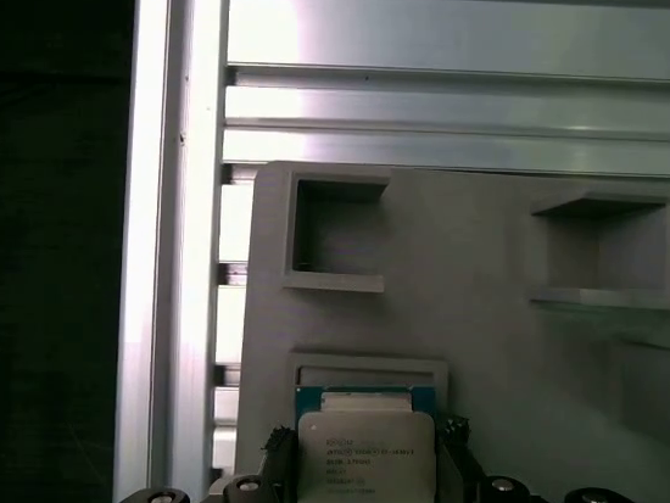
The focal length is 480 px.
Kindly provide the distance between the cpu at pixel (x=367, y=458) and the grey fixture block at pixel (x=484, y=318).
About 7.2 cm.

How far away from the viewer does the grey fixture block at pixel (x=484, y=318) sit?
About 18.5 cm.

Camera-to-cpu at pixel (x=367, y=458) range?
About 14.6 cm.

